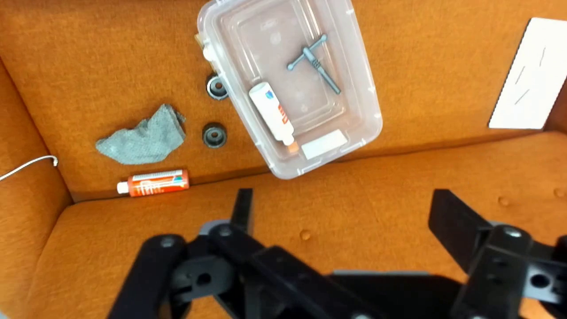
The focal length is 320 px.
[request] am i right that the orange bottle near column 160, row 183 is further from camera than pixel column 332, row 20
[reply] Yes.
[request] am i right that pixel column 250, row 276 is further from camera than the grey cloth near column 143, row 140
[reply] No.
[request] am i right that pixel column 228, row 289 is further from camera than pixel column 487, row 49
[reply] No.
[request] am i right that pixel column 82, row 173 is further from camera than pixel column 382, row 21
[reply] Yes.
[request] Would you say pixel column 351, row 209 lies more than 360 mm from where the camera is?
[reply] Yes.
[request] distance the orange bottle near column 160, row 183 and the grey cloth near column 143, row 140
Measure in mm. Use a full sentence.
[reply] The distance from the orange bottle near column 160, row 183 to the grey cloth near column 143, row 140 is 122 mm.
